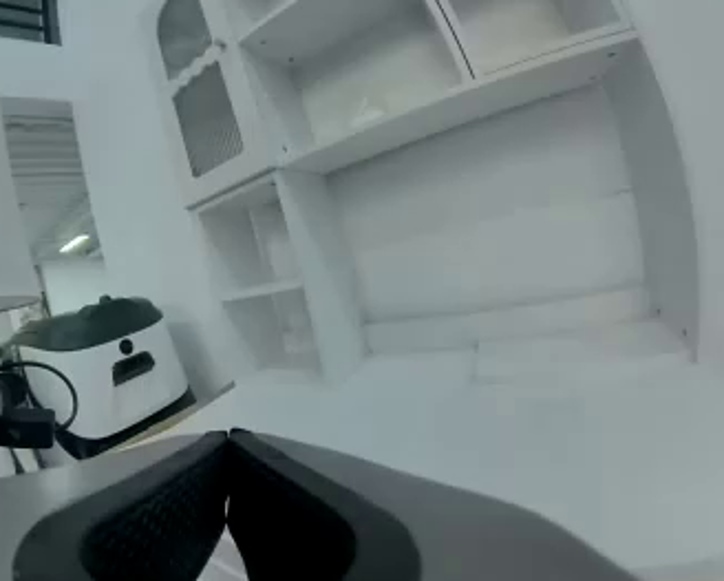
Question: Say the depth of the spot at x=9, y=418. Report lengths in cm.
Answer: About 11.9 centimeters.

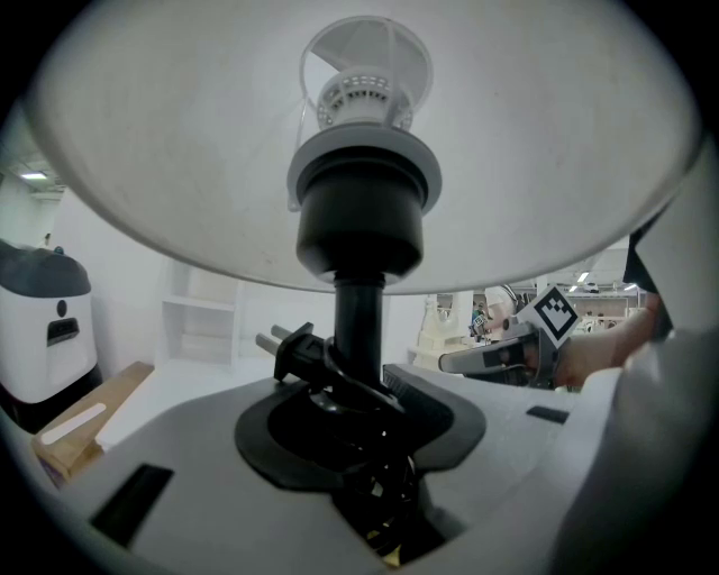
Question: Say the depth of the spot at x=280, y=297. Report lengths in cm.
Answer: About 80.9 centimeters.

